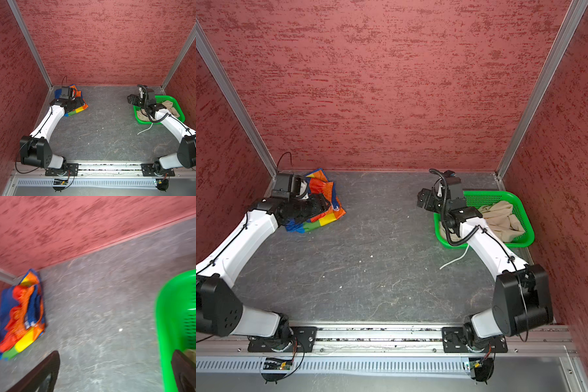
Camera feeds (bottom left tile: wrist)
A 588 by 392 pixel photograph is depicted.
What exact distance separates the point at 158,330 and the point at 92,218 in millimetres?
357

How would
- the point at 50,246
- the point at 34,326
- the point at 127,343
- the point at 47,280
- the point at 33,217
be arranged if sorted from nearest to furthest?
the point at 127,343, the point at 33,217, the point at 34,326, the point at 50,246, the point at 47,280

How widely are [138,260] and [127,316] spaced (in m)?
0.167

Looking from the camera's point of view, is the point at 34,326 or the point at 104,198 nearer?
the point at 104,198

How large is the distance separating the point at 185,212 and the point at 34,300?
0.587m

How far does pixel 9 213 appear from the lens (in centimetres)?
39.3

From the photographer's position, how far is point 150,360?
237 mm

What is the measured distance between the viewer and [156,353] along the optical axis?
0.771 ft

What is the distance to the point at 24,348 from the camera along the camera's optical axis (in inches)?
17.60

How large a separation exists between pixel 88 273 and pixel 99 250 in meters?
0.096

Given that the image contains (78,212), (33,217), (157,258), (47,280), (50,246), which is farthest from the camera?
(47,280)

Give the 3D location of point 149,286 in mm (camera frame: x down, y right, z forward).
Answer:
(-18, 139, 291)

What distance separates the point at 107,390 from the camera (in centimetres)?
26.7

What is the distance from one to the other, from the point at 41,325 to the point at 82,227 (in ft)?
1.152

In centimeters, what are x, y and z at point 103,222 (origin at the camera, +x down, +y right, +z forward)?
(-21.8, 2.1, 37.3)

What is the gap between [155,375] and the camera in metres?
0.224

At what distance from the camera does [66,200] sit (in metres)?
0.329

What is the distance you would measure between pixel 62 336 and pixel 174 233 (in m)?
0.453

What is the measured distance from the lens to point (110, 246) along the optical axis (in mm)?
420

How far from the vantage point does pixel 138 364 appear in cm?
24.7

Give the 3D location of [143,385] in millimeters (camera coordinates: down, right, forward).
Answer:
(177, 95, 230)

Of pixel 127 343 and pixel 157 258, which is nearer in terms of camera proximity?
pixel 127 343

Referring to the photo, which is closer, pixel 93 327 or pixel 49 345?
pixel 93 327
